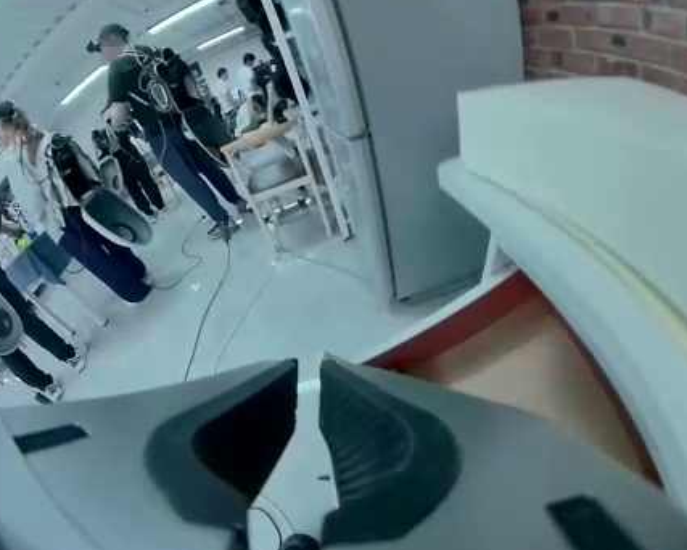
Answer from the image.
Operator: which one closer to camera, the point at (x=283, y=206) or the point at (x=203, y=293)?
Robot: The point at (x=203, y=293), by the look of it.
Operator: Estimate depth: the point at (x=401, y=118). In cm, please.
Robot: About 48.9 cm from the camera.
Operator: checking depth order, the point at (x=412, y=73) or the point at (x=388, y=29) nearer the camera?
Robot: The point at (x=388, y=29) sits closer.
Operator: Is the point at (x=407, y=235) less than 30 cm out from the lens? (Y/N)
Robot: N
